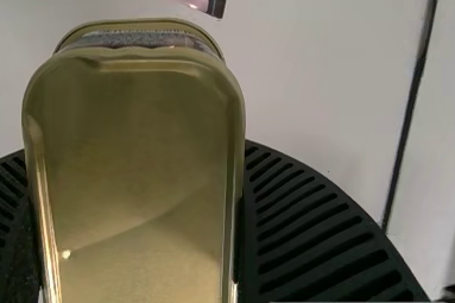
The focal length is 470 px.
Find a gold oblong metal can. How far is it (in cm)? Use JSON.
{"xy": [134, 106], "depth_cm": 9.9}
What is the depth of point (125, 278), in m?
0.113
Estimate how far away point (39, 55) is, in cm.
26.8
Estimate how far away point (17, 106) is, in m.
0.265
